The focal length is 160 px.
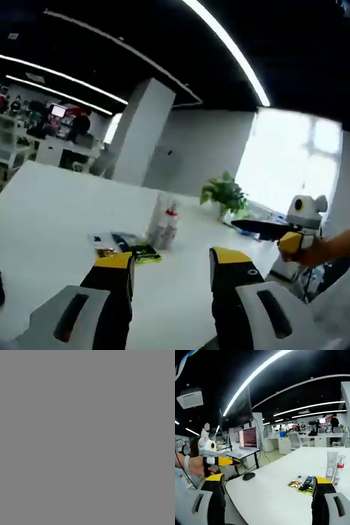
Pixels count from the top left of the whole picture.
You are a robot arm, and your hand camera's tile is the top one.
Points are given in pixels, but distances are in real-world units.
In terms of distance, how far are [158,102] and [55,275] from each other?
335.7 centimetres

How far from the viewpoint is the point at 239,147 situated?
2642mm

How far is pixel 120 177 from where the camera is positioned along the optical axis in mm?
3005

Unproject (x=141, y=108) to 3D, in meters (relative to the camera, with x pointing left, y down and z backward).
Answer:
(0.647, -1.302, -2.881)

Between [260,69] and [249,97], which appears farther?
[249,97]

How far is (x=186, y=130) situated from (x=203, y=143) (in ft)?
2.053

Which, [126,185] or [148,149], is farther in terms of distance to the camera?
[148,149]

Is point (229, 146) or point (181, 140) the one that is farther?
point (181, 140)

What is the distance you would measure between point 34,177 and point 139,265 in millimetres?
676

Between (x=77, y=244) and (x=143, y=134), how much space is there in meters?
2.945

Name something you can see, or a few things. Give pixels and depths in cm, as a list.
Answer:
- white table (40, 223): 32.1 cm
- white tube (157, 215): 48.8 cm
- potted plant (224, 193): 115.7 cm

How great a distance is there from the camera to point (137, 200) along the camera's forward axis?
935mm

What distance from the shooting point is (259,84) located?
66.22 inches

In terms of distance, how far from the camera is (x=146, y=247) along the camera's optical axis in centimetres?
45.7

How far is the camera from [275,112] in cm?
222.5

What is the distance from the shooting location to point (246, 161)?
2.468 m

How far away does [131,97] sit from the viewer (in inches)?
123.09

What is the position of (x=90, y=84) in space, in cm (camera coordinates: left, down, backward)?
(244.8, -266.6, -368.3)
